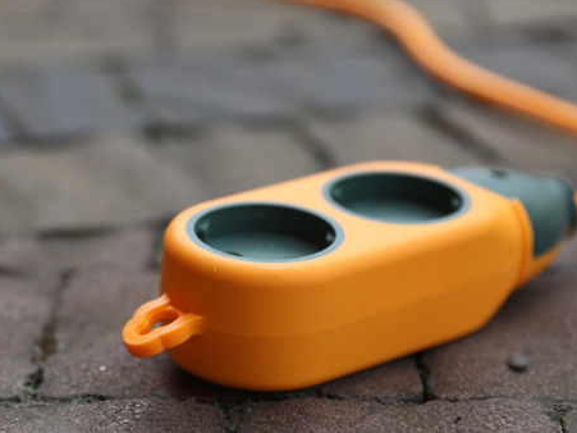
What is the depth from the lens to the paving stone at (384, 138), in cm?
91.4
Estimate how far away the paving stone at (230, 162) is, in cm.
90.0
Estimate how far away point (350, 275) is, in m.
0.728
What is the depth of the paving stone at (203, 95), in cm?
96.9
